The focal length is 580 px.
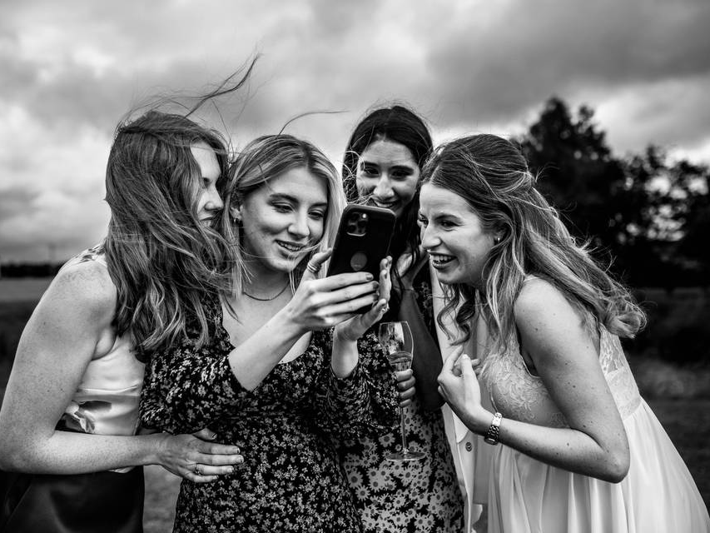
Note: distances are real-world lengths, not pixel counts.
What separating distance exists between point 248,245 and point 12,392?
1255mm

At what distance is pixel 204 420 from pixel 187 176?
1.17m

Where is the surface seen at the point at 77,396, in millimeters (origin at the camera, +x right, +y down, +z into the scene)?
(-1240, 582, 2574)

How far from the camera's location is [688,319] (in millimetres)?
30534

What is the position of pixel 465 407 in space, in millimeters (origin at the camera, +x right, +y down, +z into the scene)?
(554, 707, 2943)

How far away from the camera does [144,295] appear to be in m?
2.61

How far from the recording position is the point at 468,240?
3.14 meters

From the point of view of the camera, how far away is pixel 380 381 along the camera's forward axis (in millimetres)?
2960

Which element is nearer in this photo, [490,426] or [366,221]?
[366,221]

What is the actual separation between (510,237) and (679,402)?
52.9 ft

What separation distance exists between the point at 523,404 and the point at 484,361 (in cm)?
43

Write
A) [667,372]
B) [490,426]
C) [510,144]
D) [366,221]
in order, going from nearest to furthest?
[366,221] < [490,426] < [510,144] < [667,372]

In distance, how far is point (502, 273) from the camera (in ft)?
10.2

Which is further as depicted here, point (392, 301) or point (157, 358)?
point (392, 301)

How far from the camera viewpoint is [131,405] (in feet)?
8.84

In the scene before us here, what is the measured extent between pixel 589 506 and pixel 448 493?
0.74m

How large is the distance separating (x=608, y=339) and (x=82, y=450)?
8.80 feet

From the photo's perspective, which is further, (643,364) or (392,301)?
(643,364)

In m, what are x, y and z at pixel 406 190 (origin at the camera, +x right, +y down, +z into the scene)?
(0.36, -0.53, 4.07)

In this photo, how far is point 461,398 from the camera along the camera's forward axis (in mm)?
2980

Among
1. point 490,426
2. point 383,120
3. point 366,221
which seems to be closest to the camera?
point 366,221

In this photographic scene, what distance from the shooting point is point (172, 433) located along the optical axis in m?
2.58

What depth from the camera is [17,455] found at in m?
2.43
